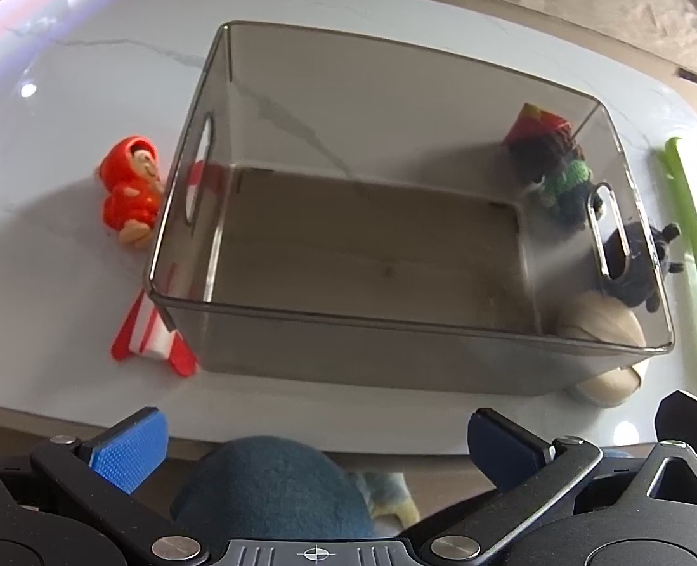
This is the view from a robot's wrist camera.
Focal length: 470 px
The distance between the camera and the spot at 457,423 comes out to 35 cm.
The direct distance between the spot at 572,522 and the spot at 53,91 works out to 57 cm.
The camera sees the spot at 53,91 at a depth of 42 cm.
